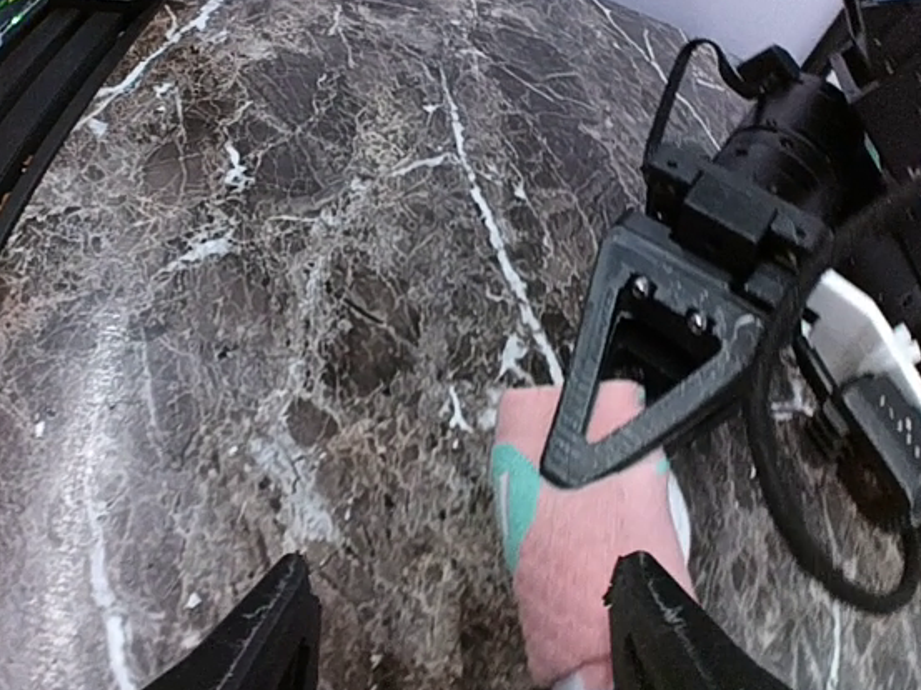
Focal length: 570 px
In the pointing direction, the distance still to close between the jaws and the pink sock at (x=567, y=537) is 40 millimeters.
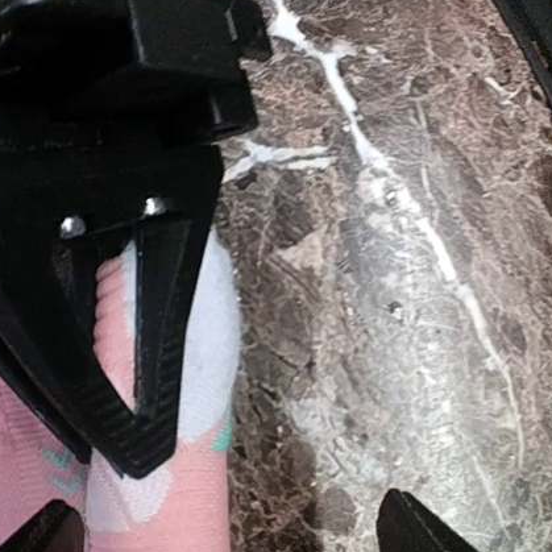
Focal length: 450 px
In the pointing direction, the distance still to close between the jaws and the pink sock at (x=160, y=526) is 5 millimeters.
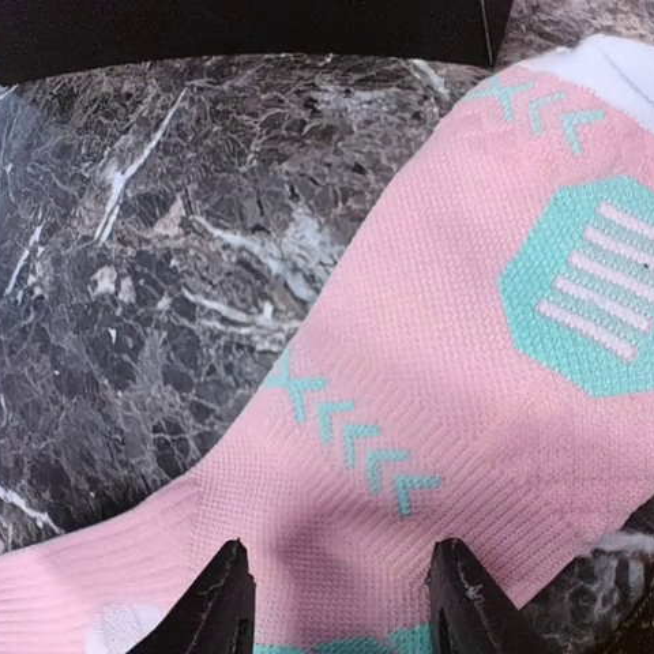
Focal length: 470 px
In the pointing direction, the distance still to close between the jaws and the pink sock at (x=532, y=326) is 21 millimeters.
